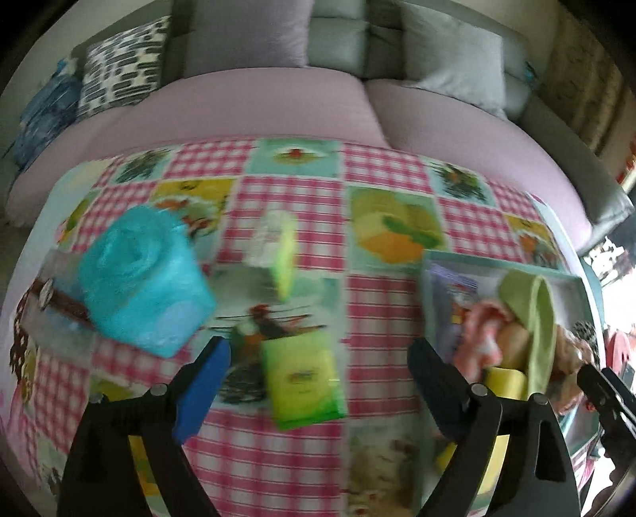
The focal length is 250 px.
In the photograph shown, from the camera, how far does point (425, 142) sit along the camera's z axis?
14.78 inches

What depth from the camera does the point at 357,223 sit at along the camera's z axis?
0.802 feet

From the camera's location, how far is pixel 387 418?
0.517 ft

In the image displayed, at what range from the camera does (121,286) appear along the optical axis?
104mm

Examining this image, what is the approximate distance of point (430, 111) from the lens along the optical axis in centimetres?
44.6

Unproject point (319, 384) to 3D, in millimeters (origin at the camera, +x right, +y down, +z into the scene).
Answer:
(2, 72, 147)

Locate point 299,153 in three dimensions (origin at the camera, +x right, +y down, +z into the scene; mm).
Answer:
(-22, -159, 295)

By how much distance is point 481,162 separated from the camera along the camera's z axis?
0.361 metres

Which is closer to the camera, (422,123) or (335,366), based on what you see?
(335,366)

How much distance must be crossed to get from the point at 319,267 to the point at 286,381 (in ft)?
0.345

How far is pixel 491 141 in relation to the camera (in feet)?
1.351

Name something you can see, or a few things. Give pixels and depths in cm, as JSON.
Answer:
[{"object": "green tissue pack", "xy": [301, 377], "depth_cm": 14.8}, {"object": "pink-covered sofa", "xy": [278, 107], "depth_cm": 38.0}, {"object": "turquoise bag", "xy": [139, 278], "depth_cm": 10.8}, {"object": "table", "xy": [286, 191], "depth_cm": 26.1}]

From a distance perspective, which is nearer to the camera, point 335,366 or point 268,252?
point 268,252

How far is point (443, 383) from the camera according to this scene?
7.3 cm

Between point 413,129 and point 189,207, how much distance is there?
428 mm

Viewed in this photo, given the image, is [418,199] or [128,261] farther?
[418,199]

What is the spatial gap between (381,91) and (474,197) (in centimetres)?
49.9

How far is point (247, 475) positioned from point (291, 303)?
147mm
